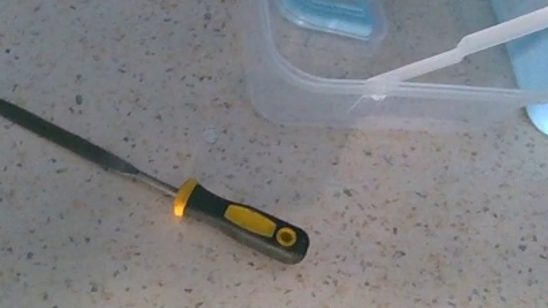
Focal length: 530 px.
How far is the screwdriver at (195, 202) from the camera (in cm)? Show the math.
Physical size ≈ 14.7 cm
Opposite edges: (3, 117), (306, 251)
Size in pixels = √((306 − 3)² + (251 − 117)²) = 331 px
Depth = focal length × physical size / size in pixels = 530 × 14.7 / 331 = 23.5 cm
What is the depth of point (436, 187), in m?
0.27
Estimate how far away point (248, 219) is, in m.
0.22
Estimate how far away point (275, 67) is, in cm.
21.3
